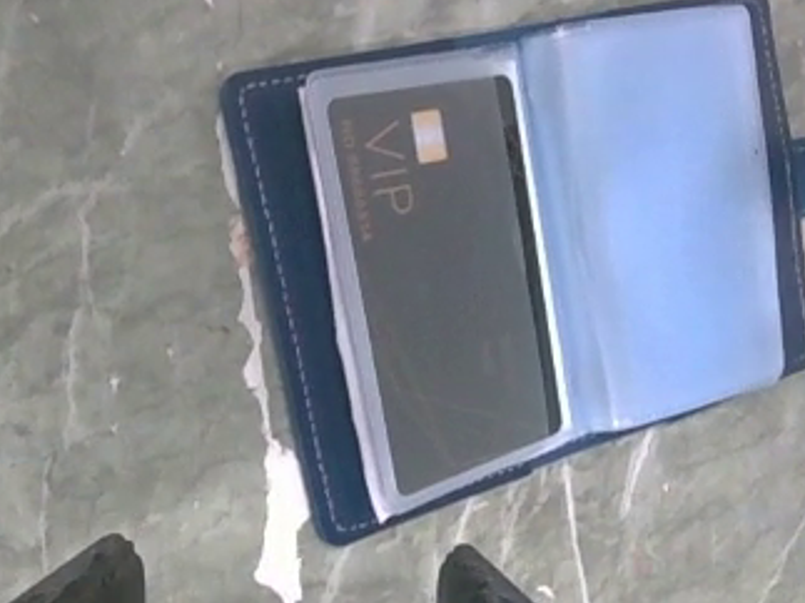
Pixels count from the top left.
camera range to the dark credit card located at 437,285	24 centimeters
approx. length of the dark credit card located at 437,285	8 centimeters
